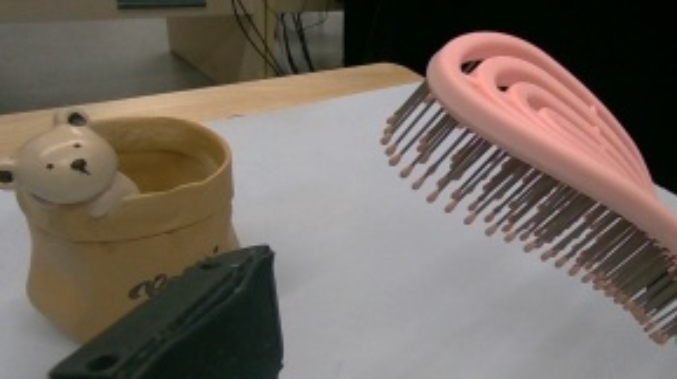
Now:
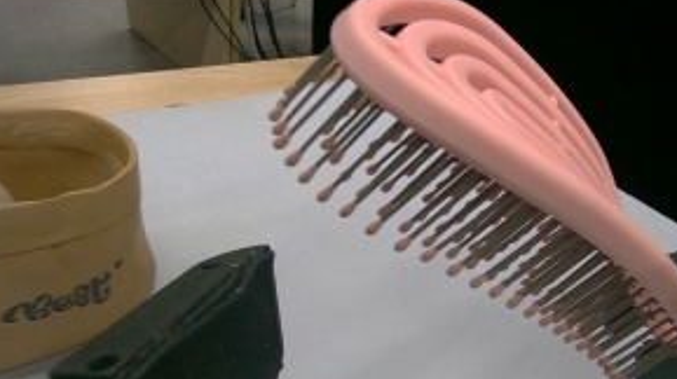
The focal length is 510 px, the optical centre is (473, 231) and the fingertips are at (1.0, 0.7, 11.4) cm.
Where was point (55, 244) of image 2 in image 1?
[170, 230]
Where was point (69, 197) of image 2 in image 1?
[181, 190]
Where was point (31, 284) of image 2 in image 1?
[152, 265]
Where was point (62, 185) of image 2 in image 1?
[167, 183]
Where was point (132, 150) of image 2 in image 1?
[226, 151]
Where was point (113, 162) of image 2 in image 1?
[208, 162]
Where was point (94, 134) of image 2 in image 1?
[193, 138]
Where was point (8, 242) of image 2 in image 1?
[137, 227]
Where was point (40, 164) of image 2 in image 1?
[147, 166]
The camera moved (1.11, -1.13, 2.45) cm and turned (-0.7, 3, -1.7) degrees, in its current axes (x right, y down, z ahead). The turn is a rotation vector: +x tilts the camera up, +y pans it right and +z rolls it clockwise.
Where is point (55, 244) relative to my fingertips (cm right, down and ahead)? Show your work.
In image 1: (170, 230)
Lens distortion: small
With the camera's turn undone = (170, 230) rotated by (0.7, -3, 1.7) degrees = (133, 214)
Shift in x = 133 - 55 = 78 px
Pixels from centre = 133 - 473 = -340 px
Depth = (focal length * move right - pixels from centre * move ahead) / shift = (510 * 1.11 - (-340) * 2.45) / 78 = (566.1 - (-833)) / 78 = 1399.1 / 78 = 17.9 cm
Right of the camera ≈ -14.9 cm
Down from the camera ≈ 0.4 cm
Offset = (right, down, depth) - fingertips = (-14.9, 0.4, 17.9) - (1.0, 0.7, 11.4) = (-15.9, -0.3, 6.5) cm
Would closing now pinch that exact spot? no
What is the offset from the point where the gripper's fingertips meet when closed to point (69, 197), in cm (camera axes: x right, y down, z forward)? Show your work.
In image 1: (181, 190)
Lens distortion: small
With the camera's turn undone = (181, 190) rotated by (0.7, -3, 1.7) degrees = (146, 173)
Shift in x = 146 - 69 = 77 px
Pixels from centre = 146 - 473 = -327 px
Depth = (focal length * move right - pixels from centre * move ahead) / shift = (510 * 1.11 - (-327) * 2.45) / 77 = (566.1 - (-801.15)) / 77 = 1367.25 / 77 = 17.8 cm
Right of the camera ≈ -14.3 cm
Down from the camera ≈ -1.2 cm
Offset = (right, down, depth) - fingertips = (-14.3, -1.2, 17.8) - (1.0, 0.7, 11.4) = (-15.3, -1.9, 6.4) cm
Would closing now pinch that exact spot? no
